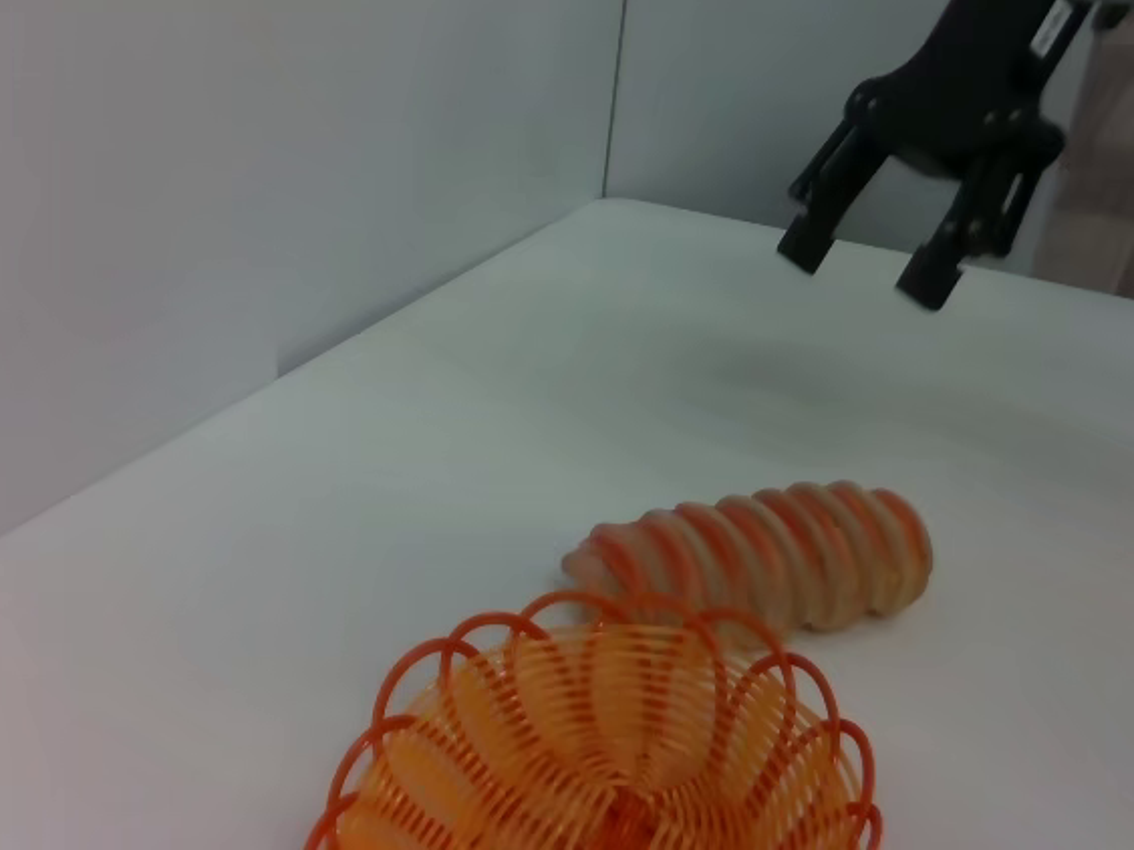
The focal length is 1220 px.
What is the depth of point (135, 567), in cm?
46.8
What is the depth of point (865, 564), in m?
0.438
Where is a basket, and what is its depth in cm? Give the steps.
Position in the image: (607, 734)
Opposite edges: (373, 721), (846, 721)
Span in pixels = 846 − 373 = 473 px
Actual span ≈ 13.0 cm
Depth = focal length × actual span / span in pixels = 1220 × 13.0 / 473 = 33.5 cm
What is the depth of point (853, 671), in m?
0.429
